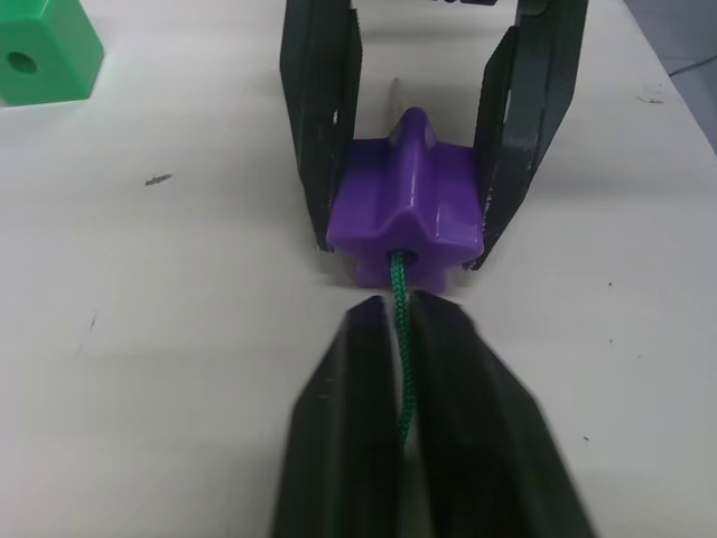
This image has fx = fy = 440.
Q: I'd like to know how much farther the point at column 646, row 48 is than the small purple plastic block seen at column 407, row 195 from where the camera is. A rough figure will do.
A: 74 millimeters
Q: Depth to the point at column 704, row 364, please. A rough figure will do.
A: 94 millimeters
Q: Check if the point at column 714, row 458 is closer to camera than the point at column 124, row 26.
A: yes
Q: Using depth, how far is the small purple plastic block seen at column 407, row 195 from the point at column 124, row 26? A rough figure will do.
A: 161 millimeters
